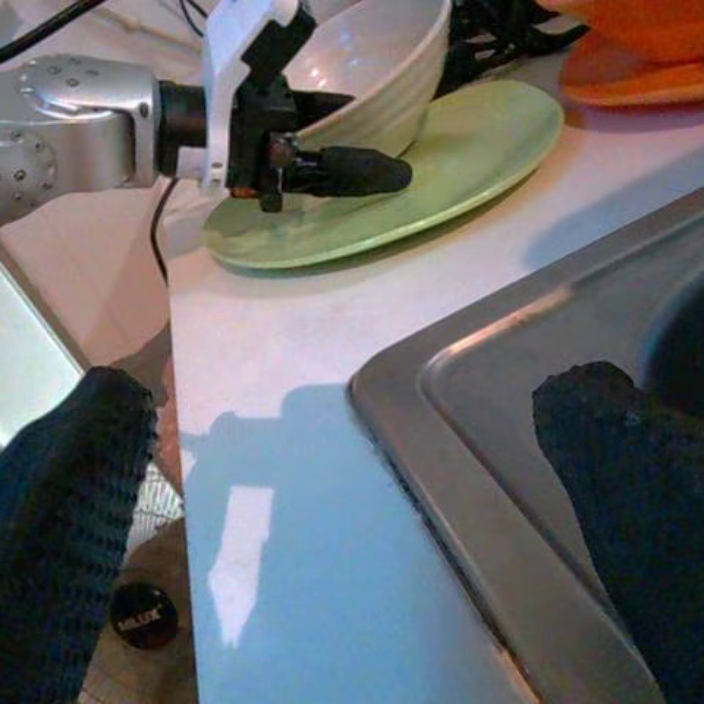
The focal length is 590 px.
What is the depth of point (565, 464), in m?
0.091
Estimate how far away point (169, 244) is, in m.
0.455
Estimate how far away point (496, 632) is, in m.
0.117
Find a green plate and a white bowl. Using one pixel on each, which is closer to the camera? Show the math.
Green plate: at (487, 132), depth ≈ 34.0 cm
White bowl: at (377, 52), depth ≈ 40.1 cm
Depths: 34.0 < 40.1
Closer to the camera: green plate
